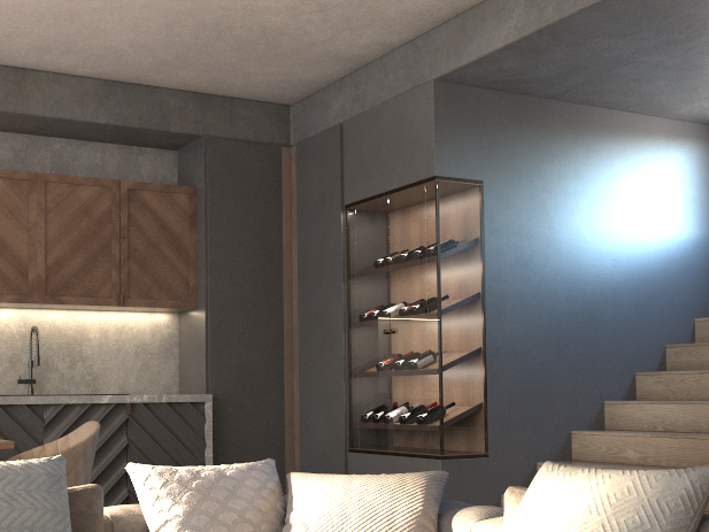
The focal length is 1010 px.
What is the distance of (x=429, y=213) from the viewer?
600 cm

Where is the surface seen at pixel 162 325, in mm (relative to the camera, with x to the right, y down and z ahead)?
(-1392, 432, 7277)

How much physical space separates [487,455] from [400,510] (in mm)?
3084

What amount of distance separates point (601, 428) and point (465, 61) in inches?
95.4

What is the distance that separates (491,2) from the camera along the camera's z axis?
5.62 m

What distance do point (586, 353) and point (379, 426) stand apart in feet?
4.48

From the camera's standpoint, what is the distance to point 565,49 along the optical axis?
18.4 ft

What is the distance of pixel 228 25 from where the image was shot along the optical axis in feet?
19.3

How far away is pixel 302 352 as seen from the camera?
713 centimetres

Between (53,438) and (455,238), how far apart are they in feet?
9.08

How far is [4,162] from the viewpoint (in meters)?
6.81

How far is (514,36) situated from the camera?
544 centimetres

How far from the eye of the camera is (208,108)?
23.4ft

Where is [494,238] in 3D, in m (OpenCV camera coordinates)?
(0.83, -0.16, 6.14)

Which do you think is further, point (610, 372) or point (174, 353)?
point (174, 353)

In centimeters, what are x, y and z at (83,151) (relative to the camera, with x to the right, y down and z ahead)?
(-191, -81, 712)

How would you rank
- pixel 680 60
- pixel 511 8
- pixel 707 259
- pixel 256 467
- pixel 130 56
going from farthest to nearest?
pixel 707 259
pixel 130 56
pixel 680 60
pixel 511 8
pixel 256 467

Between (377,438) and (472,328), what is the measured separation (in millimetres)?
962

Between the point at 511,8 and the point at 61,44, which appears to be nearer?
the point at 511,8

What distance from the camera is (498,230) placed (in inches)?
242

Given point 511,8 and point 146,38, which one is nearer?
point 511,8

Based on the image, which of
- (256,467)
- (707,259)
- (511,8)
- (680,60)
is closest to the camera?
(256,467)

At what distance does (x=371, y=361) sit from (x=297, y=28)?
81.7 inches
